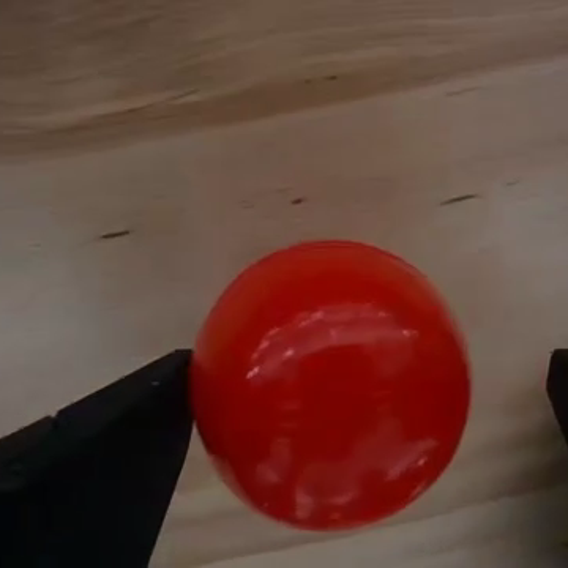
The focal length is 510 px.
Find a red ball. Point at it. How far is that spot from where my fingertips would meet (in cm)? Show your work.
Where the fingertips would meet: at (377, 378), depth ≈ 11.0 cm
Red ball: at (332, 381), depth ≈ 8.7 cm
Ahead = object depth − fingertip depth = 8.7 − 11.0 = -2.3 cm
Right of the fingertips ≈ -1.0 cm
Down from the fingertips ≈ -0.3 cm
Distance = √(ahead² + right² + down²) = √((-2.3)² + (-1.0)² + (-0.3)²) = 2.5 cm
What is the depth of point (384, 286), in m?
0.090
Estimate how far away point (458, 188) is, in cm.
12.0
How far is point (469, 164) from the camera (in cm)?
11.9
